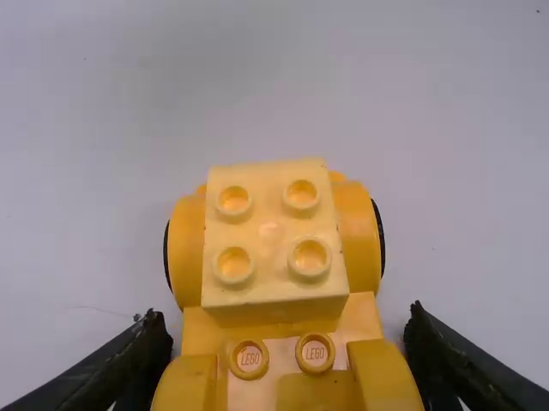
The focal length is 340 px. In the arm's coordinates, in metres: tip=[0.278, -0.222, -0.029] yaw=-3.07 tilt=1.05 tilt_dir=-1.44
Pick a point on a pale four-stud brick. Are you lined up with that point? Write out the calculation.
Pale four-stud brick: at (270, 229)
Going straight down, the gripper lands at: (283, 330)
Gap right in the image ~ 0.000 m
Gap up in the image ~ 0.015 m
Image right, in the arm's axes = (cos(yaw), sin(yaw)) = (cos(-3.07), sin(-3.07)) = (-0.997, -0.072)
Image up, in the arm's axes = (-sin(yaw), cos(yaw)) = (0.072, -0.997)
Move = gap right * image right + gap up * image up = 0.000 * (-0.997, -0.072) + 0.015 * (0.072, -0.997) = (0.001, -0.015) m
Goal = tip + move = (0.278, -0.222) + (0.001, -0.015) = (0.279, -0.237) m
Length of the move = sqrt(0.001**2 + (-0.015)**2) = 0.015 m
Lined up (within 0.02 m)? 0.015 < 0.02, so yes
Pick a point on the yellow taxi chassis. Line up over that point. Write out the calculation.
Yellow taxi chassis: at (359, 231)
Going straight down, the gripper lands at: (283, 330)
Gap right in the image ~ 0.022 m
Gap up in the image ~ 0.019 m
Image right, in the arm's axes = (cos(yaw), sin(yaw)) = (cos(-3.07), sin(-3.07)) = (-0.997, -0.072)
Image up, in the arm's axes = (-sin(yaw), cos(yaw)) = (0.072, -0.997)
Move = gap right * image right + gap up * image up = 0.022 * (-0.997, -0.072) + 0.019 * (0.072, -0.997) = (-0.021, -0.021) m
Goal = tip + move = (0.278, -0.222) + (-0.021, -0.021) = (0.257, -0.243) m
Length of the move = sqrt((-0.021)**2 + (-0.021)**2) = 0.030 m
Lined up before moving (within 0.02 m)? 0.030 >= 0.02, so no
